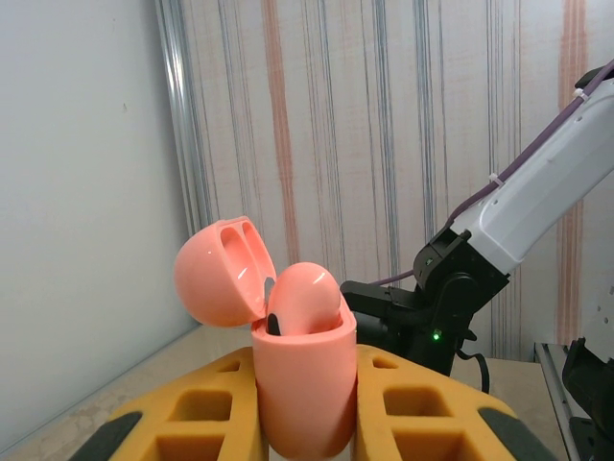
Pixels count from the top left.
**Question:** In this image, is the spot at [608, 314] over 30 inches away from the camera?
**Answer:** No

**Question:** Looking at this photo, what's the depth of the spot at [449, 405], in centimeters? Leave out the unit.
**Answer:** 6.4

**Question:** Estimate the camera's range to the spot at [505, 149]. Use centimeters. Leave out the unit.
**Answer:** 64.6

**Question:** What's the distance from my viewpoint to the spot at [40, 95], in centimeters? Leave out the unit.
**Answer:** 65.0

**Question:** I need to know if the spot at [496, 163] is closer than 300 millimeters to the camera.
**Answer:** No

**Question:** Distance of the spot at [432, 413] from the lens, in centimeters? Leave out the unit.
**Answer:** 6.8

